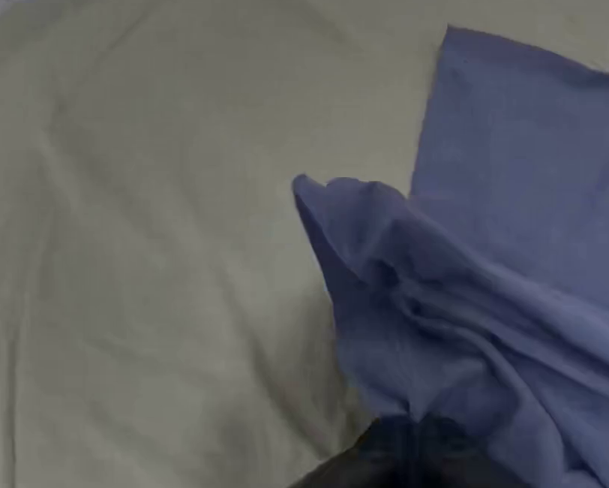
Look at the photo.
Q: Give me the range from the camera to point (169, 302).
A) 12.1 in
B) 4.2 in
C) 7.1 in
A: C
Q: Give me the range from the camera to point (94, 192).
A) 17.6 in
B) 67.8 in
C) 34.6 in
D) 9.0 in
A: D
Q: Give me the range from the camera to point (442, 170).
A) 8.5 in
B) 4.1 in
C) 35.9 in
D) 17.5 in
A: A
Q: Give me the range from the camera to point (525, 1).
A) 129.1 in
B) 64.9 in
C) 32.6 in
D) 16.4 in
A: D
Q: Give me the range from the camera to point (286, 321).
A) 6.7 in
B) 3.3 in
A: A
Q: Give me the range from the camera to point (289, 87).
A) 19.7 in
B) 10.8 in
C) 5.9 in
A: B
